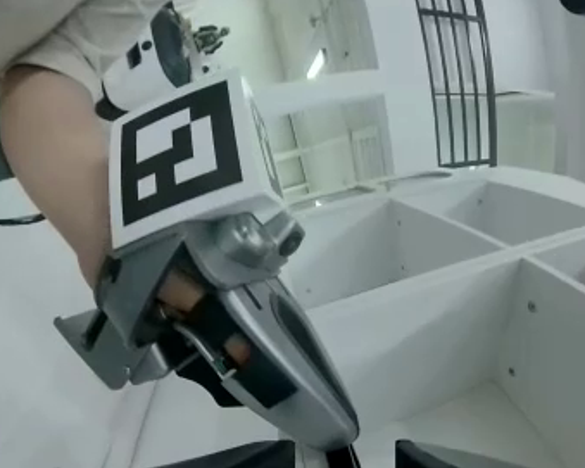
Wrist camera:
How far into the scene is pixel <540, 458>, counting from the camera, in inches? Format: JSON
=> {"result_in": 7.2}
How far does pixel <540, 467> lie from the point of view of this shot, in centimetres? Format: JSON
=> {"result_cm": 17.2}
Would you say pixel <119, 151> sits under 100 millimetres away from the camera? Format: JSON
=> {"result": false}
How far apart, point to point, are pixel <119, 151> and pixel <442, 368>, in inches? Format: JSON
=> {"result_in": 17.8}
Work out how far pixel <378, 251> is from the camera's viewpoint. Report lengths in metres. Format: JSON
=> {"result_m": 0.755}
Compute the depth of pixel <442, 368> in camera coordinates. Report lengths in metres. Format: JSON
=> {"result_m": 0.319}
